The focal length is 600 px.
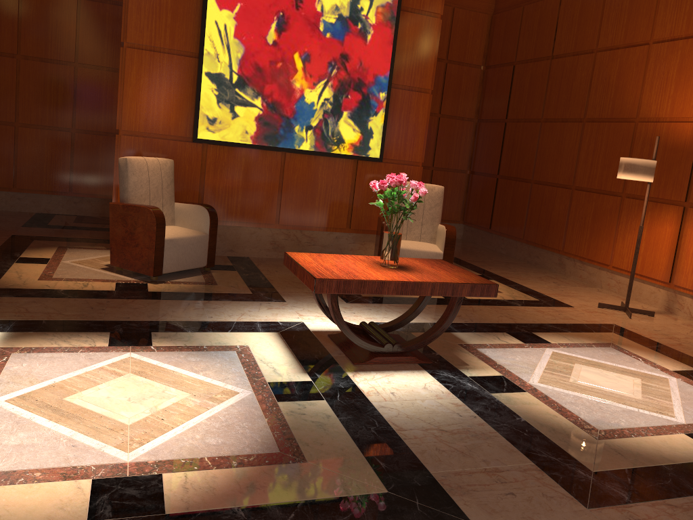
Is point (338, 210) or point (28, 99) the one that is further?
point (28, 99)

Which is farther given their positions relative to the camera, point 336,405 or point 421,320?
point 421,320

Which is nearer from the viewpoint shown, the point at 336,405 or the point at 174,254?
the point at 336,405

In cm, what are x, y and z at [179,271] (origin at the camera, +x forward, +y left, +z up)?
(532, 148, -31)

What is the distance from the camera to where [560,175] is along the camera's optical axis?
7.42 metres

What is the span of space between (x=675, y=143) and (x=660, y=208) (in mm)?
653

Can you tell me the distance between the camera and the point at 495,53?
351 inches

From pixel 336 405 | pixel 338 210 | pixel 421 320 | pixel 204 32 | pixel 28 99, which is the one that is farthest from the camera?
pixel 28 99

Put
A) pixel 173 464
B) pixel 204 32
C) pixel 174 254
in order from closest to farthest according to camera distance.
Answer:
1. pixel 173 464
2. pixel 174 254
3. pixel 204 32

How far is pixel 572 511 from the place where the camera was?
225 cm

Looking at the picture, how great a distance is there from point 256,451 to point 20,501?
842 mm

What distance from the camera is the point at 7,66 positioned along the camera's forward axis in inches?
280

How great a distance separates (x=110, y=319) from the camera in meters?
3.83

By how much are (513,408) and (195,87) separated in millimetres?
4228

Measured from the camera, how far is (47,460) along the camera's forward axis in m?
2.20

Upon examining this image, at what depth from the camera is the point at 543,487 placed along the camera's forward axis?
94.4 inches

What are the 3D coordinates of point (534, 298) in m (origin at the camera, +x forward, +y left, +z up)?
(5.86, -1.84, -0.61)

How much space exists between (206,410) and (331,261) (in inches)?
51.9

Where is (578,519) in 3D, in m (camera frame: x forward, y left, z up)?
(2.20, -0.85, -1.04)

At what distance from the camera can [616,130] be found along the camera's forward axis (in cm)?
660

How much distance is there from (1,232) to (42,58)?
2.40 m

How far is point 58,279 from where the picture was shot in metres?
4.60

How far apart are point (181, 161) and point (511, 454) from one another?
4324 mm
